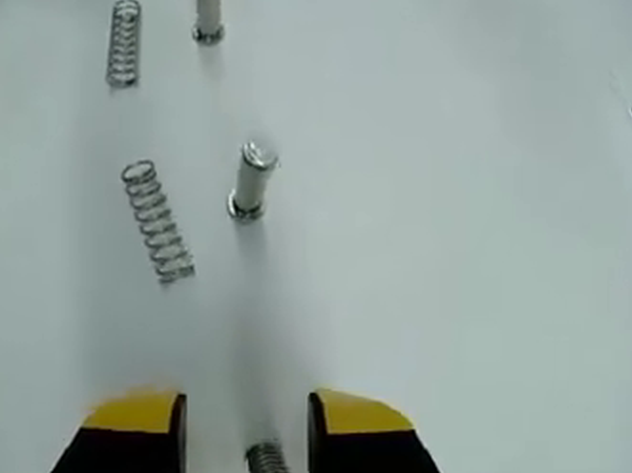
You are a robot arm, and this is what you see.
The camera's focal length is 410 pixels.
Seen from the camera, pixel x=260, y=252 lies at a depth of 16.9 centimeters.
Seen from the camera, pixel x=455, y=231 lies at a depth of 19.6 centimeters.
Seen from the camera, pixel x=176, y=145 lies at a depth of 17.1 centimeters.
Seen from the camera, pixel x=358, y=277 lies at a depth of 17.7 centimeters.
